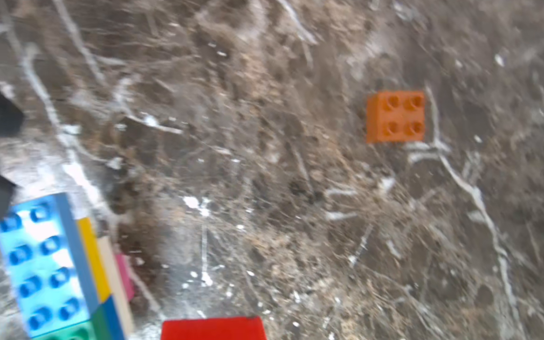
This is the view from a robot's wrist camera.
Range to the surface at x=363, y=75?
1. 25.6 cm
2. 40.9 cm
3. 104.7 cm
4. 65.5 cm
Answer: 1
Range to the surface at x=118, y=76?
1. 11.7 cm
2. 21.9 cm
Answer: 2
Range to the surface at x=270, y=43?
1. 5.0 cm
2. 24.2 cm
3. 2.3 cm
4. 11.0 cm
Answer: 2
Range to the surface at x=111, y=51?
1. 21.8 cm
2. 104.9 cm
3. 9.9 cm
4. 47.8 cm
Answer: 1
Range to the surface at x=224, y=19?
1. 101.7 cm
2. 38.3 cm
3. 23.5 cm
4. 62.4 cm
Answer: 3
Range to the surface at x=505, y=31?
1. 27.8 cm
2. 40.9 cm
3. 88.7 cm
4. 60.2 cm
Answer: 1
